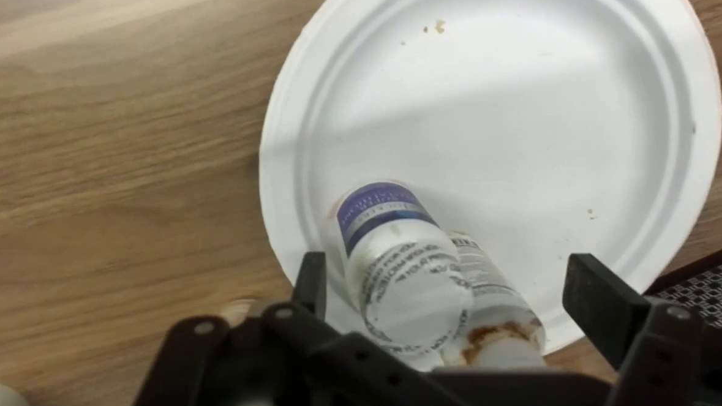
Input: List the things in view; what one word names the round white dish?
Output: Plate
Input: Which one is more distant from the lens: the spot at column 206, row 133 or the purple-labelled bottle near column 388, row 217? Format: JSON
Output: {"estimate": "spot at column 206, row 133"}
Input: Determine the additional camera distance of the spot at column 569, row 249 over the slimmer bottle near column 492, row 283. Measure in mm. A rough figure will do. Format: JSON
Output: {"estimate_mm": 71}
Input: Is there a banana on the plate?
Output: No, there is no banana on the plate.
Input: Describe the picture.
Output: Two bottles lie on a white plate on a wooden surface, with black gripper fingers at the bottom of the view.
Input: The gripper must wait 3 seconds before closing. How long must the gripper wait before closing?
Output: It must wait 3 seconds.
